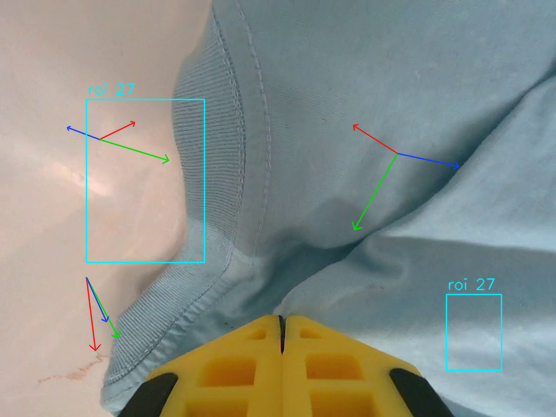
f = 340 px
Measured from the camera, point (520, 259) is thirteen centimetres away.
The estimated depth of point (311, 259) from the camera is thirteen centimetres.
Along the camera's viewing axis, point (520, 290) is thirteen centimetres out.
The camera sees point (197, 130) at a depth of eleven centimetres.
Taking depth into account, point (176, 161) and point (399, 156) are eight centimetres apart.
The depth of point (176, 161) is twelve centimetres.
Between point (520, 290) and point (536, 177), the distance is four centimetres.
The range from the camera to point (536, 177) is twelve centimetres.
